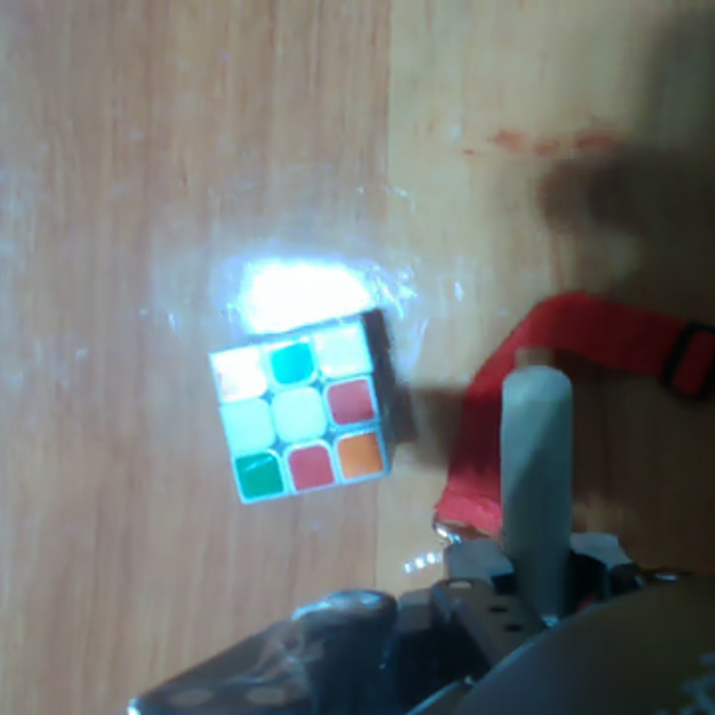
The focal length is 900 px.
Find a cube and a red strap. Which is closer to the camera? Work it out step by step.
Cube: pixel (304, 394), depth ≈ 31.1 cm
Red strap: pixel (622, 336), depth ≈ 35.5 cm
Depths: 31.1 < 35.5
Answer: cube
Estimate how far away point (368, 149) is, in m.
0.356
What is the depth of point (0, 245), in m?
0.367
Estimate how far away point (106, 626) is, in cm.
38.3
